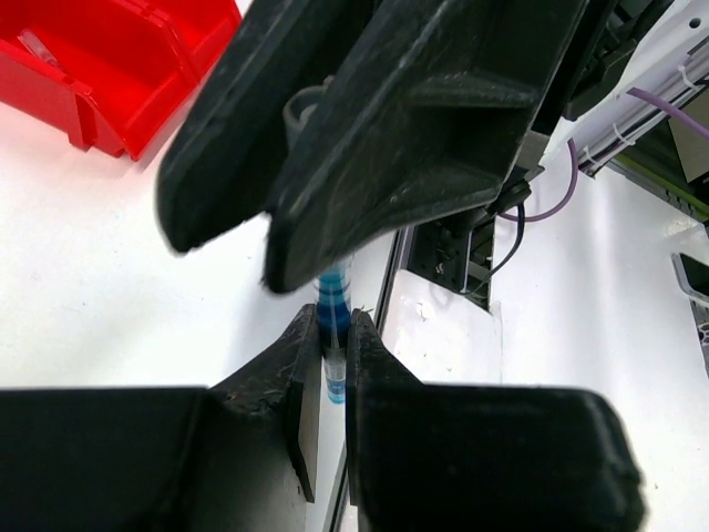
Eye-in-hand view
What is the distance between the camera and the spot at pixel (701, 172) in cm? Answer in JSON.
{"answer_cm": 255.9}
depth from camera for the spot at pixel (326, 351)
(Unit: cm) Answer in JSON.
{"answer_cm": 11.5}
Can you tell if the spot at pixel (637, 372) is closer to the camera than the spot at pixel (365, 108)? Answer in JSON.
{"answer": false}
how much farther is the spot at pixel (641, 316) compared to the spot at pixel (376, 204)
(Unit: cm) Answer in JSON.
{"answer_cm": 52.7}
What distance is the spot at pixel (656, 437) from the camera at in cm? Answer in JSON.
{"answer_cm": 52.0}
